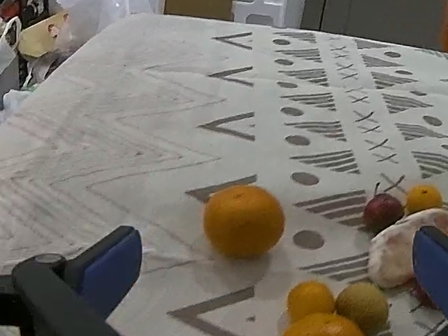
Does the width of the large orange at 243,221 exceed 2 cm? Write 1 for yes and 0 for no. 1
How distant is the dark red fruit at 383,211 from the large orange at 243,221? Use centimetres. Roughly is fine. 9 cm
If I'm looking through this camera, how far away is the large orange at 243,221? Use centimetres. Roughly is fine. 26 cm
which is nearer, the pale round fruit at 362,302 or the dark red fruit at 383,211 the pale round fruit
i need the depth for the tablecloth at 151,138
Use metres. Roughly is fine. 0.35 m
